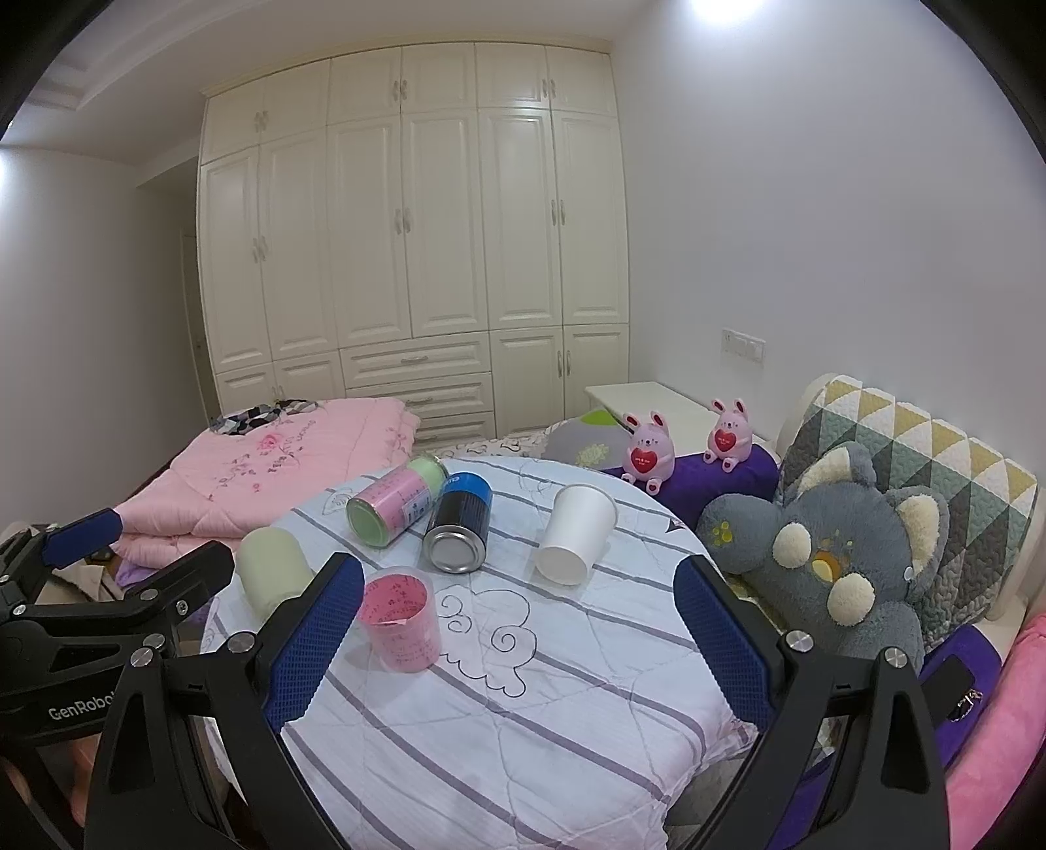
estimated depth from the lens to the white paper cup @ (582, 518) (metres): 0.382
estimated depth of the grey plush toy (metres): 0.514
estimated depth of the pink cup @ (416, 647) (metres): 0.270
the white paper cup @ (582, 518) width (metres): 0.058
